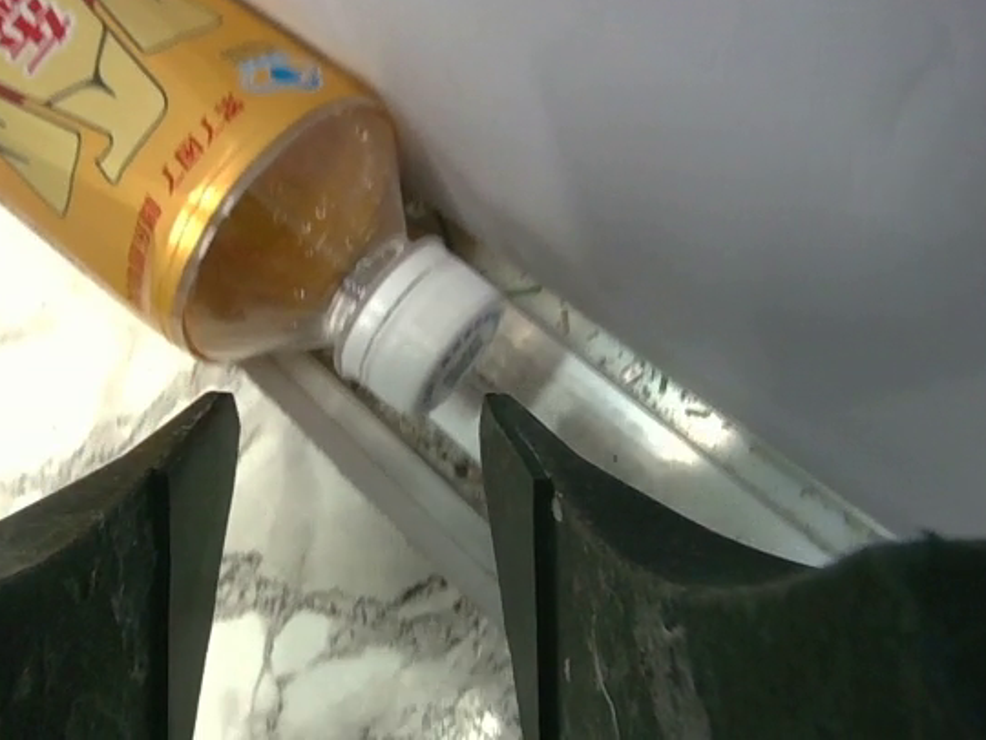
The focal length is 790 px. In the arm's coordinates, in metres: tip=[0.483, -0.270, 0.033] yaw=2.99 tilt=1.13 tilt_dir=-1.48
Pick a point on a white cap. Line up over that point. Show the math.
White cap: pixel (415, 342)
Where the gripper would land: (432, 414)
Offset right in the picture ≈ 0.015 m, after correcting for the viewing angle (in raw pixels, the point is left of the landing spot)
Offset up in the picture ≈ 0.010 m
Picture right, in the arm's axes = (cos(yaw), sin(yaw)) = (cos(2.99), sin(2.99)) = (-0.989, 0.151)
Picture up, in the arm's axes = (-sin(yaw), cos(yaw)) = (-0.151, -0.989)
Move = offset right · picture right + offset up · picture up = 0.015 · (-0.989, 0.151) + 0.010 · (-0.151, -0.989) = (-0.016, -0.008) m
New position = tip + move = (0.483, -0.270) + (-0.016, -0.008) = (0.467, -0.278) m
Length of the move = √((-0.016)² + (-0.008)²) = 0.018 m
Lined up already (within 0.02 m)? 0.018 < 0.02, so yes
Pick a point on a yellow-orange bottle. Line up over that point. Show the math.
Yellow-orange bottle: pixel (156, 126)
Where the gripper would land: (432, 414)
Offset right in the picture ≈ -0.019 m
Offset up in the picture ≈ 0.047 m
Picture right, in the arm's axes = (cos(yaw), sin(yaw)) = (cos(2.99), sin(2.99)) = (-0.989, 0.151)
Picture up, in the arm's axes = (-sin(yaw), cos(yaw)) = (-0.151, -0.989)
Move = offset right · picture right + offset up · picture up = -0.019 · (-0.989, 0.151) + 0.047 · (-0.151, -0.989) = (0.012, -0.049) m
New position = tip + move = (0.483, -0.270) + (0.012, -0.049) = (0.495, -0.319) m
Length of the move = √(0.012² + (-0.049)²) = 0.050 m
Lined up already (within 0.02 m)? 0.050 ≥ 0.02, so no
